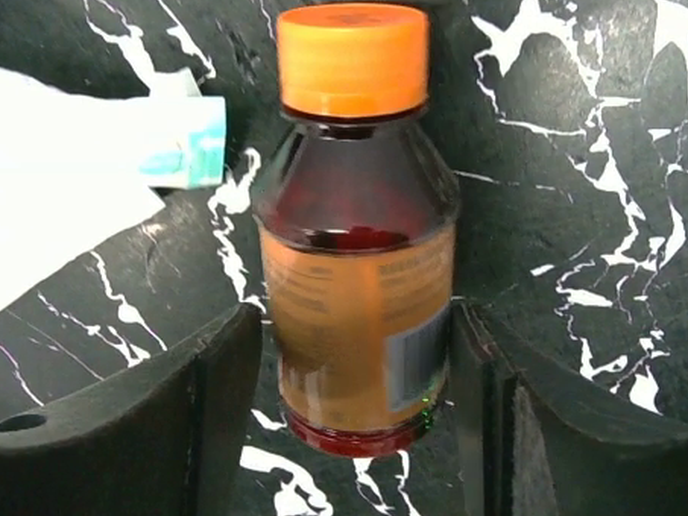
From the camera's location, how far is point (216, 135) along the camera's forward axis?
14.0cm

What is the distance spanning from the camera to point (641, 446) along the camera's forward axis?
1.67 inches

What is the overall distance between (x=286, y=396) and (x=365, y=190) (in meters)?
0.059

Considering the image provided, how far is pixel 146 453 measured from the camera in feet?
0.242

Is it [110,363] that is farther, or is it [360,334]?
[110,363]

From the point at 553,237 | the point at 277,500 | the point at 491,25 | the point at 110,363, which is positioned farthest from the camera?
the point at 277,500

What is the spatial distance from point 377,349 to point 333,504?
123 mm

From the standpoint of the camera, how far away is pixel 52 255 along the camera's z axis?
17.2cm

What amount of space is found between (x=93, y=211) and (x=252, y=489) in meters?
0.123

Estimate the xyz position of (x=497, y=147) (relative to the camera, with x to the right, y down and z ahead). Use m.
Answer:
(0.038, -0.027, 0.145)

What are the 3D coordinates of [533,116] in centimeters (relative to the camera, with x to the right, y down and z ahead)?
(4.6, -3.4, 14.0)

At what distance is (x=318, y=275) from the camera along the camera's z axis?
121mm

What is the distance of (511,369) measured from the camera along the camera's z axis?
95 millimetres

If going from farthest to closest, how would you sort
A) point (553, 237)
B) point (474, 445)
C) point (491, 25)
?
1. point (553, 237)
2. point (491, 25)
3. point (474, 445)

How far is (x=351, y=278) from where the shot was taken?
0.391 feet

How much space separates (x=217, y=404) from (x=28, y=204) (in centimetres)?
9.1

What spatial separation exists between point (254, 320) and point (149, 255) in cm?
5.6

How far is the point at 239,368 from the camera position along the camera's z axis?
0.121 m

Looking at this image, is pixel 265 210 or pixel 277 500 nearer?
pixel 265 210

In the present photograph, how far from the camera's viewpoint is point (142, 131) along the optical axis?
13.5cm

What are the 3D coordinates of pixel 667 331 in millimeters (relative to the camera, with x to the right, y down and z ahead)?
(94, 21, 166)

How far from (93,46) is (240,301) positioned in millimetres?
78
